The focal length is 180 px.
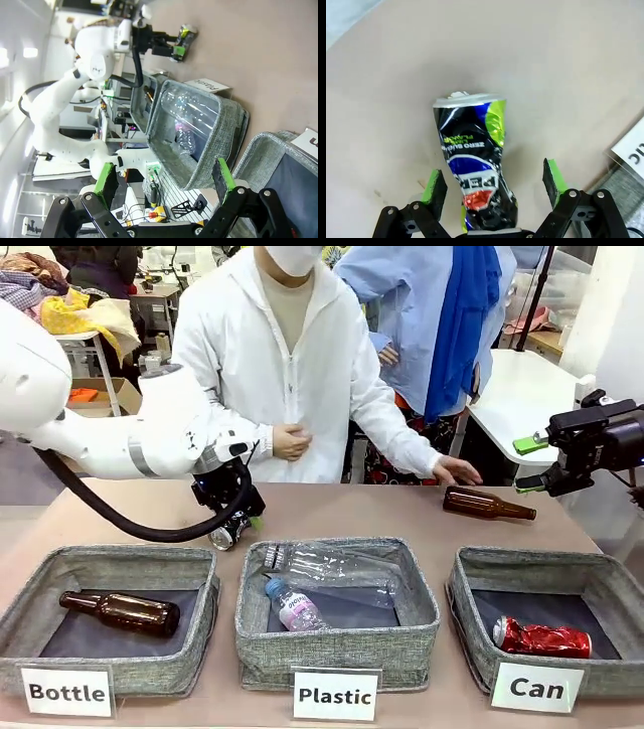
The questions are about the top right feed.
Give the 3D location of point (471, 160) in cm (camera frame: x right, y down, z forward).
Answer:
(-1.0, 2.8, 12.8)

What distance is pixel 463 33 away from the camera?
0.157 meters

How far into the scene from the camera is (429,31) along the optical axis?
0.499 feet

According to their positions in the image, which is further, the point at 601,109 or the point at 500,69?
the point at 601,109

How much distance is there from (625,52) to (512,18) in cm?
17.1

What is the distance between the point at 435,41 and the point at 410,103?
6.3 centimetres

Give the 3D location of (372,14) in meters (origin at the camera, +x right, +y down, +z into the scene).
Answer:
(-0.119, -0.114, 0.139)

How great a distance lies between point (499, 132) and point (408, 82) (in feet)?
0.322

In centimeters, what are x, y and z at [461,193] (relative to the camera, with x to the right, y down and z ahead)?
(-2.5, 7.6, 18.0)

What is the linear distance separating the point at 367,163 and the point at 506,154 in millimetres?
151

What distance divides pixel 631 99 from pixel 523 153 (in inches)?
7.17

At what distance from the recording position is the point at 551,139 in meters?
0.185

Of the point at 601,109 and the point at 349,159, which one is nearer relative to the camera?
the point at 349,159

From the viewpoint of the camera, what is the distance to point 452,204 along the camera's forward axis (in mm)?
181

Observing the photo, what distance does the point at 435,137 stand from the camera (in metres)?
0.168

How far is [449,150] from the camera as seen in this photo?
129 mm

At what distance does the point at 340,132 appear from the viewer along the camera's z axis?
0.152m

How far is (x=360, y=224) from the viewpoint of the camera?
0.170m

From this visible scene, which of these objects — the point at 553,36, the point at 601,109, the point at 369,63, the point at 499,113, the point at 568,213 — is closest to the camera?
the point at 568,213

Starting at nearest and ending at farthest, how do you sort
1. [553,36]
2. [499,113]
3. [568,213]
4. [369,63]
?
[568,213]
[499,113]
[369,63]
[553,36]

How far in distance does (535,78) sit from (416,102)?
119 mm

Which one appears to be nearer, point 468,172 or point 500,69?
point 468,172

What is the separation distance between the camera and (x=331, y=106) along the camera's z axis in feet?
0.480
